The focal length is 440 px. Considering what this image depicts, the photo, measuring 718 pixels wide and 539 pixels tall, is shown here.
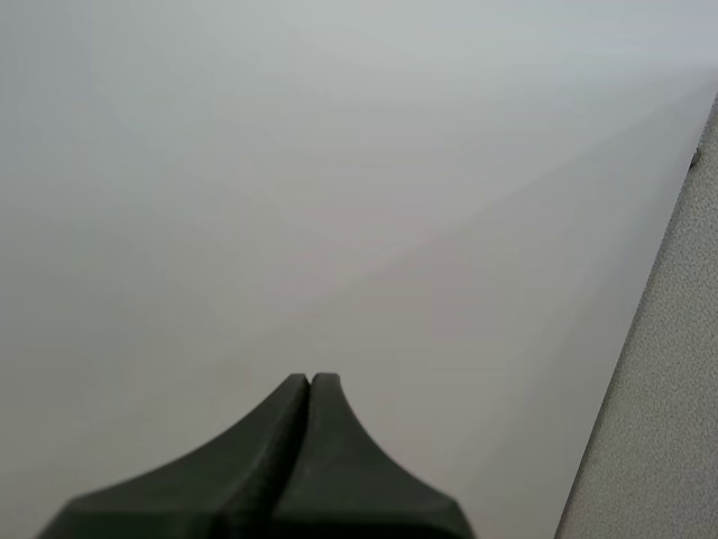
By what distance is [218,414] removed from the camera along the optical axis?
33.6cm

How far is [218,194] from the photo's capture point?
29.5 cm

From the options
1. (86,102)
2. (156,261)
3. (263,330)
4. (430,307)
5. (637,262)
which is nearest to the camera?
(86,102)

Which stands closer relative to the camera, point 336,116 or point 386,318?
point 336,116

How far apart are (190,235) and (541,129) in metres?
0.283

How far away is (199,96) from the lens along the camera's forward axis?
0.908 ft

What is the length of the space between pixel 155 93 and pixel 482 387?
345 mm

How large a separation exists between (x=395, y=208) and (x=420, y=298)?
0.252 ft

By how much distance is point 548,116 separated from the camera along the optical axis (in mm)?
349

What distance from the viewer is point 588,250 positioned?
38.2 cm

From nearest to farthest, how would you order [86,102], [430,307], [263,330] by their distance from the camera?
1. [86,102]
2. [263,330]
3. [430,307]

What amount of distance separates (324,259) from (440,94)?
0.150 m

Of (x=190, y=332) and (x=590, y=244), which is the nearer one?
(x=190, y=332)

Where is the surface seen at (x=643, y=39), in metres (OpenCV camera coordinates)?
(0.233, -0.194, 0.357)

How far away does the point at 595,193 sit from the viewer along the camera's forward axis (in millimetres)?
372

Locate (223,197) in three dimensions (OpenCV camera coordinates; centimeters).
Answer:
(-9.4, -5.2, 29.6)

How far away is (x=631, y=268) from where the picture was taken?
15.62 inches

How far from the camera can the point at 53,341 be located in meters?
0.290

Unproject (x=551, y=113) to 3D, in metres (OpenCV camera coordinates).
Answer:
(0.154, -0.130, 0.350)

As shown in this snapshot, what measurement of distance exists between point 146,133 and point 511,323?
0.319m

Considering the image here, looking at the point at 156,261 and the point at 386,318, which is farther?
the point at 386,318

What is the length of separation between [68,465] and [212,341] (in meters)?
0.138

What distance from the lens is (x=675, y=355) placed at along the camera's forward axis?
36.9cm
